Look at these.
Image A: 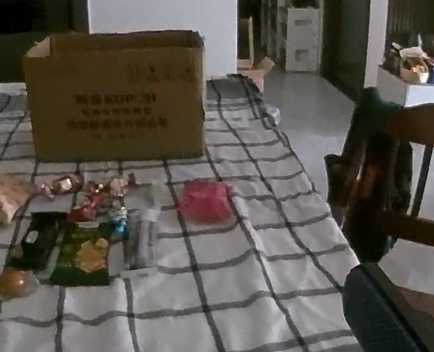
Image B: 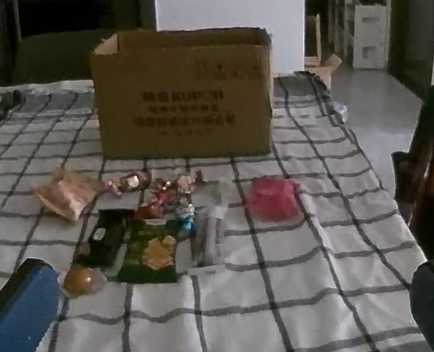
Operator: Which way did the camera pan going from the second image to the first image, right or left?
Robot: right
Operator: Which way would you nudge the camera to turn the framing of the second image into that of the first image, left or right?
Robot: right
